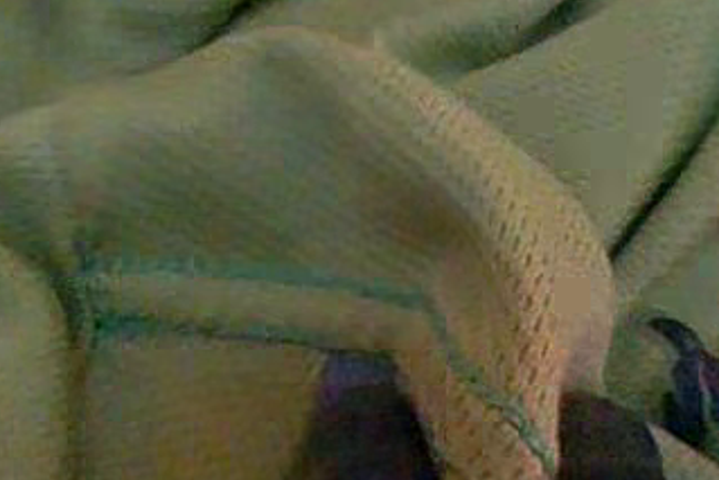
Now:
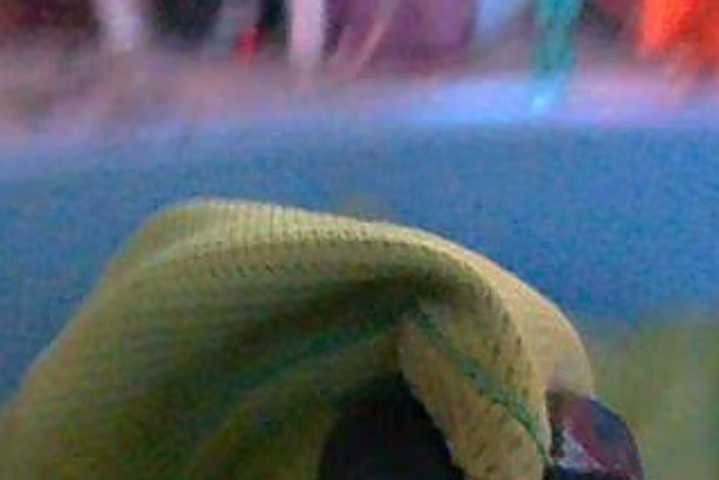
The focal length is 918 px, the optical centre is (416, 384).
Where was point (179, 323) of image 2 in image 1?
moved
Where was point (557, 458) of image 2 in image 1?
on the gripper
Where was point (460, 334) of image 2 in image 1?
moved
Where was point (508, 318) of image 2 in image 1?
moved
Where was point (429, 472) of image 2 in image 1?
on the gripper
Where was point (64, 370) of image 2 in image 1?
moved
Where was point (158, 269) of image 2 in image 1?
moved
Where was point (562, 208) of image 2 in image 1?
out of view
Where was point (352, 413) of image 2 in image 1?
on the gripper
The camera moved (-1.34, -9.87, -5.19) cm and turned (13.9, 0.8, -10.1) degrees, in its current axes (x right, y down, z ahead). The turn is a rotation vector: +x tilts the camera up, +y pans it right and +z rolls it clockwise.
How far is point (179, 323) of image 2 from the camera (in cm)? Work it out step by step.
Match in image 1: it moved, so can't triangulate
Depth by eye ~ 8.2 cm
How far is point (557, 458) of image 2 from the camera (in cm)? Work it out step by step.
Match in image 1: it moves with the camera, so can't triangulate
Depth by eye ~ 7.2 cm
